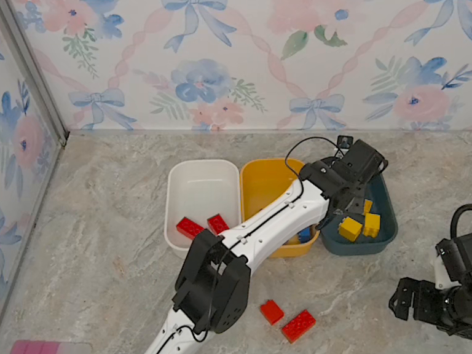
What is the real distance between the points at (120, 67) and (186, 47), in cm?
17.4
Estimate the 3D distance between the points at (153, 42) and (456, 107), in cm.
79.2
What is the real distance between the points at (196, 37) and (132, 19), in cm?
14.6
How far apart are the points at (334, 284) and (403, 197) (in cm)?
29.9
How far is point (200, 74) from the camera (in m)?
1.133
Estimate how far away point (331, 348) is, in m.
0.875
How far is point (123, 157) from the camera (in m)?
1.179
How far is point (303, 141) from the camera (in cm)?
82.8
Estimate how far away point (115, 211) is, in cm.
107.4
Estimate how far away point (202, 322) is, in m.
0.627
